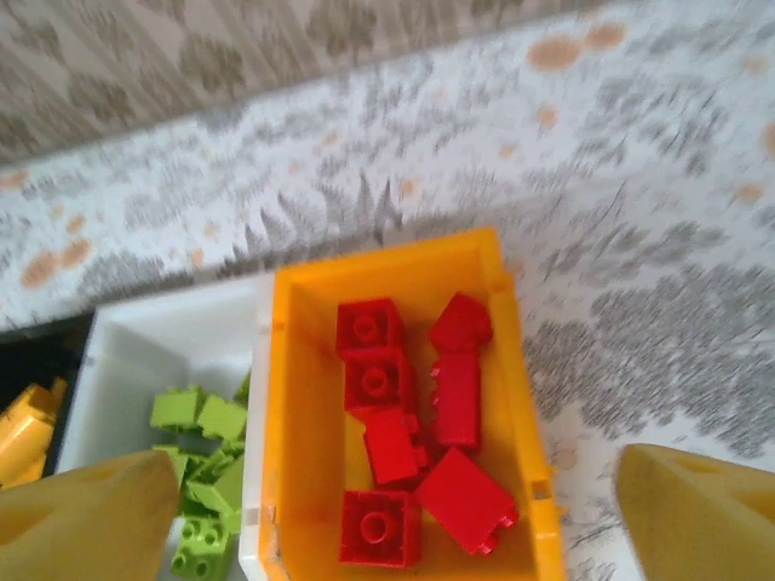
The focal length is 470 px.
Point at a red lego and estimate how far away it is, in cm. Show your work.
Location: (458, 493)
Endpoints: (432, 471), (495, 529)
Span in pixels = √((495 − 432)² + (529 − 471)²) = 86 px
Real span ≈ 3.8 cm
Depth = focal length × real span / span in pixels = 470 × 3.8 / 86 = 20.8 cm
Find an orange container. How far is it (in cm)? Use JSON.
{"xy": [316, 459], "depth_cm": 23.7}
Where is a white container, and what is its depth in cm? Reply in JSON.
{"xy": [195, 335], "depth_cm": 29.4}
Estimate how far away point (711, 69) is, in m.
0.332
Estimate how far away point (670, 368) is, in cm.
25.4
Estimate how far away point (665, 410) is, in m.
0.246
